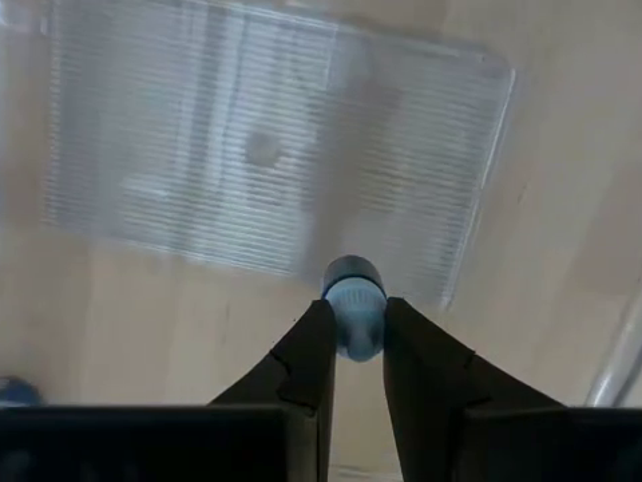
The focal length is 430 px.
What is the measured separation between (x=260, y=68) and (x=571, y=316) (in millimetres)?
192

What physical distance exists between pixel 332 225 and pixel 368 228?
1.7cm

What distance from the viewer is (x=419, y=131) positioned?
0.643ft

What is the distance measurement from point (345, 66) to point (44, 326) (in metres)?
0.206

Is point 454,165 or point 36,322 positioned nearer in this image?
point 454,165

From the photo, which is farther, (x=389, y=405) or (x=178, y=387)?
(x=178, y=387)

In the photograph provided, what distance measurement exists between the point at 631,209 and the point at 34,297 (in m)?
0.302

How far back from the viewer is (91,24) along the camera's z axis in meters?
0.191

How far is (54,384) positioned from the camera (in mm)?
241

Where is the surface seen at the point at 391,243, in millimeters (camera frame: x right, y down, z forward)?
(34, 1, 210)

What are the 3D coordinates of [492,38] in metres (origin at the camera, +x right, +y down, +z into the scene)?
(0.073, -0.087, 0.184)

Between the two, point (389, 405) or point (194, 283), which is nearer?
point (389, 405)

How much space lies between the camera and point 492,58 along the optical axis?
18.6cm

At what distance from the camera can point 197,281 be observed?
0.221 m

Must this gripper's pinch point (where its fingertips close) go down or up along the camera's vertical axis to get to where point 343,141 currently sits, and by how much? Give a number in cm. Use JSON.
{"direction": "up", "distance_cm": 6.6}

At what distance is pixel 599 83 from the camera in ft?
0.613

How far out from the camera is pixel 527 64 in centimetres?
18.6

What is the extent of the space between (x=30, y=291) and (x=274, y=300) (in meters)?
0.130

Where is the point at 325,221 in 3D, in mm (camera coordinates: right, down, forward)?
(2, -9, 209)

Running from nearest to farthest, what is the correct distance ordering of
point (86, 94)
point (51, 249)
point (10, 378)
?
point (86, 94), point (51, 249), point (10, 378)

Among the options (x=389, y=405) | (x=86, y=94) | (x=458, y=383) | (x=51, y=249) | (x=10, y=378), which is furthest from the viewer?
(x=10, y=378)

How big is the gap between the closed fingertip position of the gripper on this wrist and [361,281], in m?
0.010

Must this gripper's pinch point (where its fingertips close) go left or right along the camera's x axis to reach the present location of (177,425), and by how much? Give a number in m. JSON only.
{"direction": "left", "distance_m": 0.022}

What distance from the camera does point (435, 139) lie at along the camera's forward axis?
0.196 m

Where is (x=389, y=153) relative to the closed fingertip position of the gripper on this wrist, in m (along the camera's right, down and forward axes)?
(0.021, -0.060, 0.090)

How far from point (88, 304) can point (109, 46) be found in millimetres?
128

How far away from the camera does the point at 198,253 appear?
217mm
